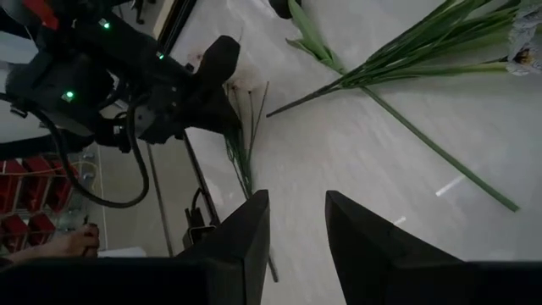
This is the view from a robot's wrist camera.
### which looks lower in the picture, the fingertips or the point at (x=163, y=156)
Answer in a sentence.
In the picture, the fingertips appear lower than the point at (x=163, y=156).

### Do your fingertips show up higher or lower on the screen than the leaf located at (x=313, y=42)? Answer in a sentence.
The fingertips are lower in the picture.

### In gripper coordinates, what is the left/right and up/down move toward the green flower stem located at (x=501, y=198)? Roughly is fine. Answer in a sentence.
It's 14 cm right and 4 cm down in the gripper's frame.

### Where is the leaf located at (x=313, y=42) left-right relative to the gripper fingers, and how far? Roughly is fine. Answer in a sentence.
Compared with the fingertips, the leaf located at (x=313, y=42) sits off to the side by 3 cm right.

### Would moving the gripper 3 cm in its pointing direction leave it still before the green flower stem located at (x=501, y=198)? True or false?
true

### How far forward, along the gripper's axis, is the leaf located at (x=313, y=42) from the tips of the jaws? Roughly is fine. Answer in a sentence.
The leaf located at (x=313, y=42) lies ahead of the gripper tips, along the gripper axis, by 23 cm.

